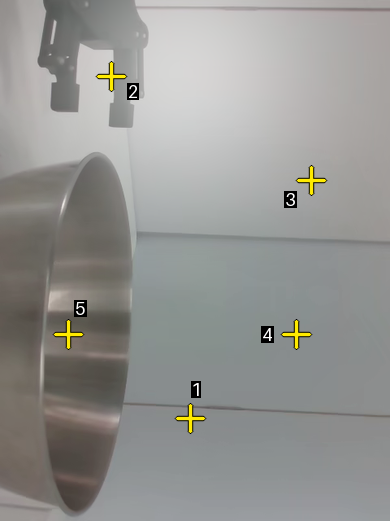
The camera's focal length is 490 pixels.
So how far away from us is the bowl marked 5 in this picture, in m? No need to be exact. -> approximately 0.39 m
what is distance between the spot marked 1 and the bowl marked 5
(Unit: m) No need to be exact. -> approximately 0.35 m
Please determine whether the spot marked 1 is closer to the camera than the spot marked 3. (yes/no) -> yes
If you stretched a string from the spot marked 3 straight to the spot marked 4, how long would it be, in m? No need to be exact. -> approximately 0.28 m
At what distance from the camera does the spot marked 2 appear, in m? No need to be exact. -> approximately 0.73 m
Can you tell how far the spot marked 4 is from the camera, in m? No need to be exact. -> approximately 0.79 m
